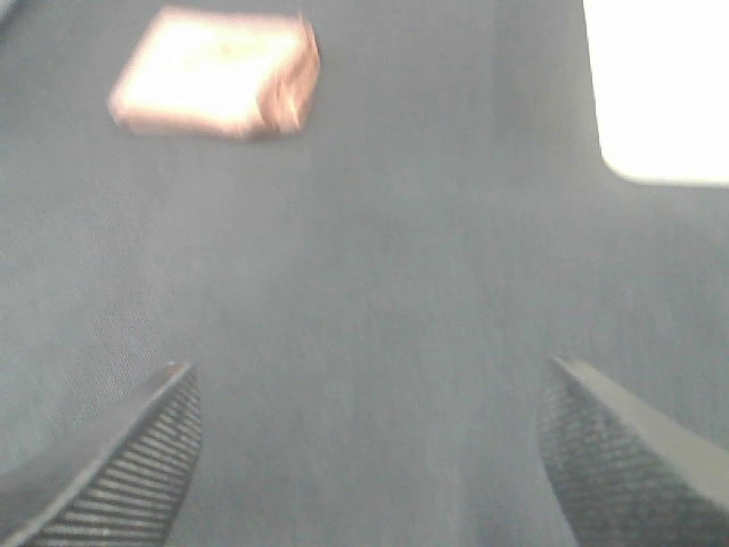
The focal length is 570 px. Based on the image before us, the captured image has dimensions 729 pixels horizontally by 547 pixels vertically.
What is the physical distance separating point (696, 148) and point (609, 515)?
1.432 ft

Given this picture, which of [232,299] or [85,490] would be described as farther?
[232,299]

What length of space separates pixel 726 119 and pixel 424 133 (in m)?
0.24

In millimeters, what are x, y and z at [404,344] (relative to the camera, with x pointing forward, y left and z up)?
(388, -27, -62)

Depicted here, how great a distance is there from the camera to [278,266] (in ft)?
1.43

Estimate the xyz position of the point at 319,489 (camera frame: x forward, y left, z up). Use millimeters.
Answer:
(341, 27, -140)

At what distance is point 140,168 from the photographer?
1.665 feet

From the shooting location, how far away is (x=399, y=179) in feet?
1.55

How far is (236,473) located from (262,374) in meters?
0.06

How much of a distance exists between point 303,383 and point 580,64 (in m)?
0.38

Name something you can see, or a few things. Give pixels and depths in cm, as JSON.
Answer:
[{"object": "towel", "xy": [218, 74], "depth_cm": 52.2}]

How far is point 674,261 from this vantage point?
15.96 inches

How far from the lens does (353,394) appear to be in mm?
371

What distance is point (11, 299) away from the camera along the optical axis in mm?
441

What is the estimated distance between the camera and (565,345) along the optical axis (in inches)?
14.84

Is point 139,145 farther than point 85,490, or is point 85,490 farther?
point 139,145

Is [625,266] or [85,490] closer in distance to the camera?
[85,490]

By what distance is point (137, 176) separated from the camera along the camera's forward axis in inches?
19.79
